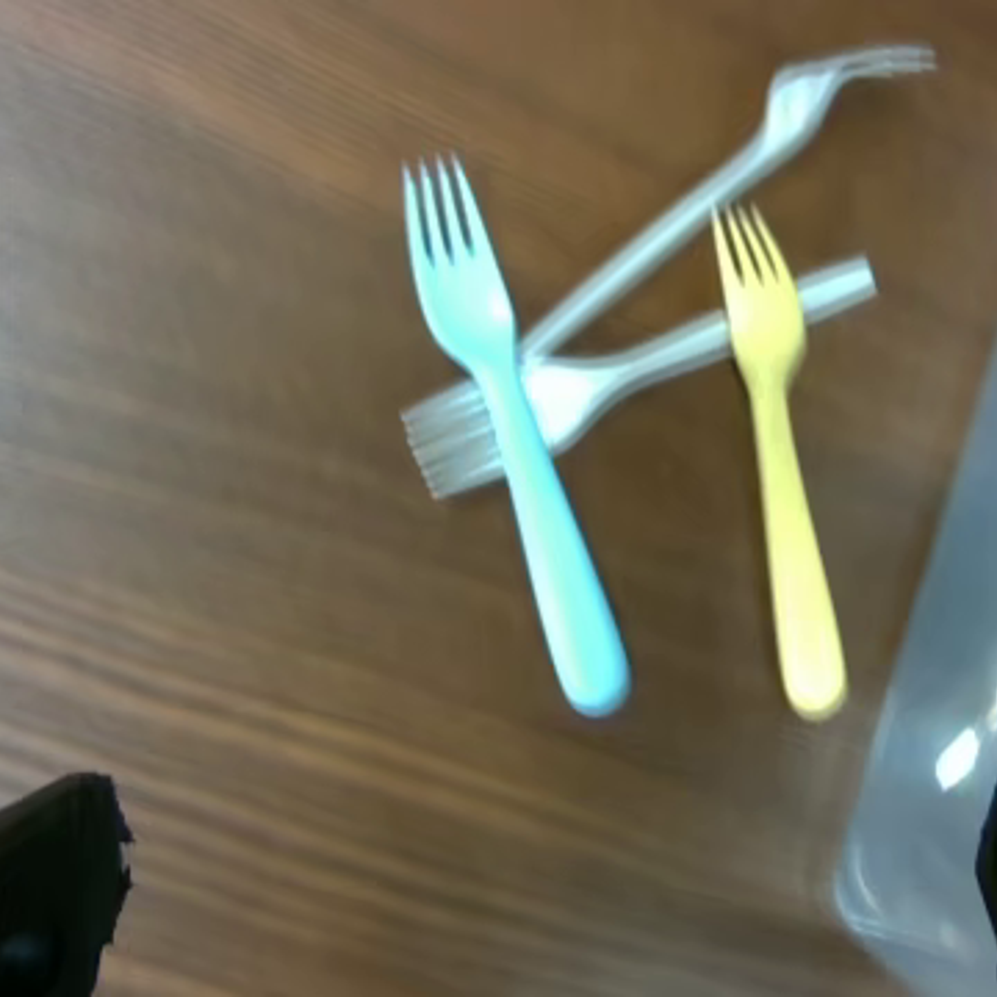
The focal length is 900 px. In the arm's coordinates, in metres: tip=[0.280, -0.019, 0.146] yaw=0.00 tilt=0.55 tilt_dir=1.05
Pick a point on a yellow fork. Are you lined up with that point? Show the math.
Yellow fork: at (779, 469)
Spot straight below the gripper: (383, 629)
Gap right in the image ≈ 0.121 m
Gap up in the image ≈ 0.046 m
Image right, in the arm's axes = (cos(yaw), sin(yaw)) = (cos(0.00), sin(0.00)) = (1.000, 0.000)
Image up, in the arm's axes = (-sin(yaw), cos(yaw)) = (0.000, 1.000)
Move = gap right · image right + gap up · image up = 0.121 · (1.000, 0.000) + 0.046 · (0.000, 1.000) = (0.121, 0.046) m
Target = tip + move = (0.280, -0.019) + (0.121, 0.046) = (0.401, 0.027) m
Distance to move = √(0.121² + 0.046²) = 0.129 m
Lined up (within 0.02 m)? 0.129 ≥ 0.02, so no
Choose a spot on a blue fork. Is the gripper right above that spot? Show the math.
Blue fork: at (510, 458)
Spot straight below the gripper: (383, 629)
Gap right in the image ≈ 0.034 m
Gap up in the image ≈ 0.048 m
Image right, in the arm's axes = (cos(yaw), sin(yaw)) = (cos(0.00), sin(0.00)) = (1.000, 0.000)
Image up, in the arm's axes = (-sin(yaw), cos(yaw)) = (0.000, 1.000)
Move = gap right · image right + gap up · image up = 0.034 · (1.000, 0.000) + 0.048 · (0.000, 1.000) = (0.034, 0.048) m
Target = tip + move = (0.280, -0.019) + (0.034, 0.048) = (0.314, 0.029) m
Distance to move = √(0.034² + 0.048²) = 0.059 m
Lined up (within 0.02 m)? 0.059 ≥ 0.02, so no
